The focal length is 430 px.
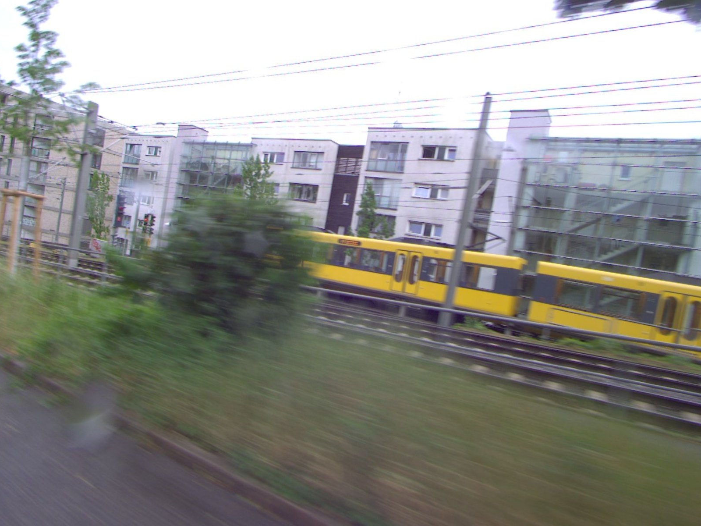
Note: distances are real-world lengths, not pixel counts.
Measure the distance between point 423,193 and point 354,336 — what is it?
29.2 metres

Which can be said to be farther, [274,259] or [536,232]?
[536,232]

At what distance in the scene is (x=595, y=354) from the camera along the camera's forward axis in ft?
38.3

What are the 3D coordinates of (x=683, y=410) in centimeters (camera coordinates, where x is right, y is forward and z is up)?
(525, 682, -224)

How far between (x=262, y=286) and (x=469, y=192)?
11993 mm

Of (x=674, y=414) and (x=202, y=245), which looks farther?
(x=674, y=414)

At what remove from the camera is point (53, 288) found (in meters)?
6.37

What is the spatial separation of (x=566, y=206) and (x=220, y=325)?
87.0 ft

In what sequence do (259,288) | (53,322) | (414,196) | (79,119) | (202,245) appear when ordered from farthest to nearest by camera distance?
(414,196)
(79,119)
(53,322)
(259,288)
(202,245)

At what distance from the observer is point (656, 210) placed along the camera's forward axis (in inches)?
1055

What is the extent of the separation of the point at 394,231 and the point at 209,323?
2802cm

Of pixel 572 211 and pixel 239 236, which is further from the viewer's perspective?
pixel 572 211

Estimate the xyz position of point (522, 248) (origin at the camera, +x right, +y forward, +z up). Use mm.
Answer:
(10850, 27421, 871)

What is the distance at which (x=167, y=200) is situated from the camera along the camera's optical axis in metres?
48.0

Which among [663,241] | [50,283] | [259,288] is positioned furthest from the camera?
[663,241]

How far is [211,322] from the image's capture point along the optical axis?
390 cm

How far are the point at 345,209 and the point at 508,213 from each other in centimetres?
1371

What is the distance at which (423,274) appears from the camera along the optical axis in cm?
2144

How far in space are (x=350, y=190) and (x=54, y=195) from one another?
42095 millimetres

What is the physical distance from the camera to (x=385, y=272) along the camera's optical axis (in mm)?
22489

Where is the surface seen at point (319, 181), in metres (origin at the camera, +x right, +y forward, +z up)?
(-2.66, 36.74, 6.62)

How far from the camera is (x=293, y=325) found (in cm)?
425

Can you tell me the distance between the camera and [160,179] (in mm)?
48068
